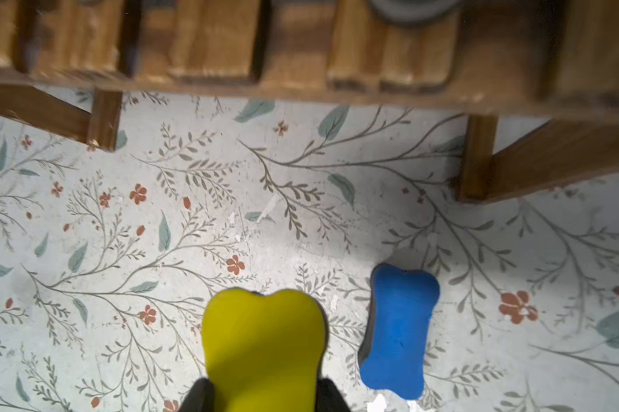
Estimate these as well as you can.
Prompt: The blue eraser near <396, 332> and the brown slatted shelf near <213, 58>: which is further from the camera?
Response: The blue eraser.

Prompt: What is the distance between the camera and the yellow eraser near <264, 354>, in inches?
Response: Around 3.5 inches.

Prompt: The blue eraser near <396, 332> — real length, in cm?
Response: Around 6.8 centimeters.

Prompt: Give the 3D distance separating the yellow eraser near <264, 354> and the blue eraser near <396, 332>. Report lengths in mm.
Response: Around 119 millimeters.

